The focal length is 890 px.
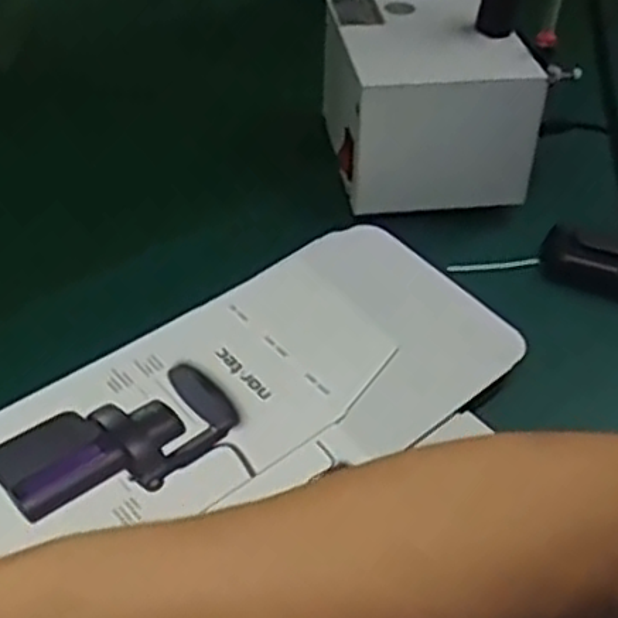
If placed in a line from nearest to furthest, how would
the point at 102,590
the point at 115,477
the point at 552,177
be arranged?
the point at 102,590 < the point at 115,477 < the point at 552,177

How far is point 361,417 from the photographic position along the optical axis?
482 mm

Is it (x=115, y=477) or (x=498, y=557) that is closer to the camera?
(x=498, y=557)

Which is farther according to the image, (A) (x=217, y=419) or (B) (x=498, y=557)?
(A) (x=217, y=419)

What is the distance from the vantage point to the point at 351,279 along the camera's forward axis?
542mm

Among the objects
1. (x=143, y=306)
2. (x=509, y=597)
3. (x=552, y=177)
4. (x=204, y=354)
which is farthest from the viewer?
(x=143, y=306)

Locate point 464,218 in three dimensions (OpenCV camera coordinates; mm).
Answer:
(115, -67, 654)

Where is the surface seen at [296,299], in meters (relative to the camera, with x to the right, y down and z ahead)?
(-0.008, -0.006, 0.528)

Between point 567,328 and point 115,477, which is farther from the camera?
point 567,328

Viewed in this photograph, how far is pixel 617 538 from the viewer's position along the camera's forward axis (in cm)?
29.0

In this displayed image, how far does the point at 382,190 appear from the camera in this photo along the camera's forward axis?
2.059 ft

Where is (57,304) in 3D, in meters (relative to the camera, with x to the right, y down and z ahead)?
(-0.376, -0.006, 1.327)

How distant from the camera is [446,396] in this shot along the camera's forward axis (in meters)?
0.512

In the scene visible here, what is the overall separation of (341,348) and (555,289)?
0.186 metres

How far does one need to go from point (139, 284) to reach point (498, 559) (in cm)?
104.0

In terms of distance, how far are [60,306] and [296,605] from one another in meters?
1.112

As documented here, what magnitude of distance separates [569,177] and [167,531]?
503 mm

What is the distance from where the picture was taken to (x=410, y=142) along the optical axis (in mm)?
608

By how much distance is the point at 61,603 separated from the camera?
26.5 cm

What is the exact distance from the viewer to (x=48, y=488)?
1.404 ft

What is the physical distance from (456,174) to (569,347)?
14.3cm

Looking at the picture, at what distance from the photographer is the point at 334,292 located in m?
0.536

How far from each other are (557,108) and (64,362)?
0.871m
